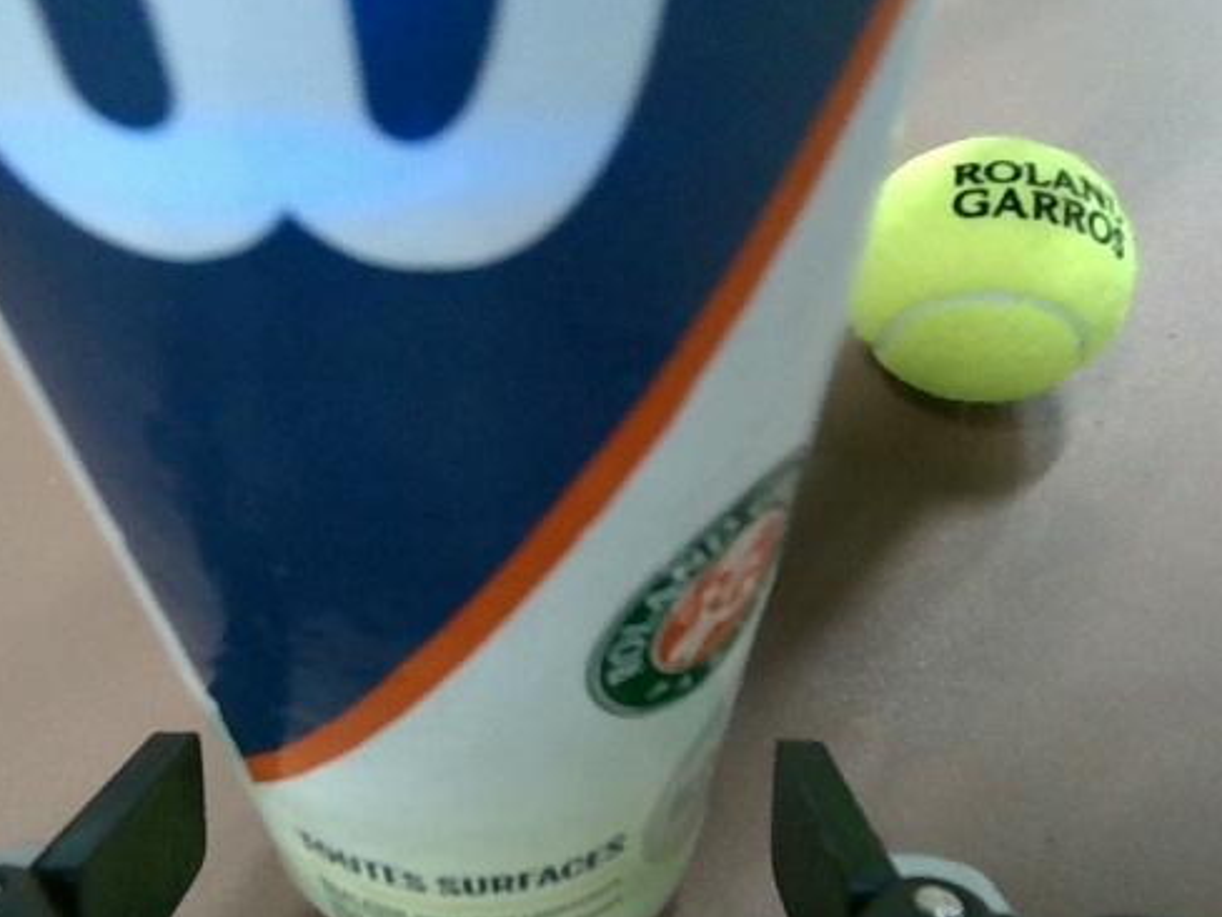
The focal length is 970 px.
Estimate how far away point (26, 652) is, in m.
0.212
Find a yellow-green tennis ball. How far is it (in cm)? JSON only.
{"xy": [997, 271], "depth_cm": 22.1}
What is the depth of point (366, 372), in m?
0.071
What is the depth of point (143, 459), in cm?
8.1
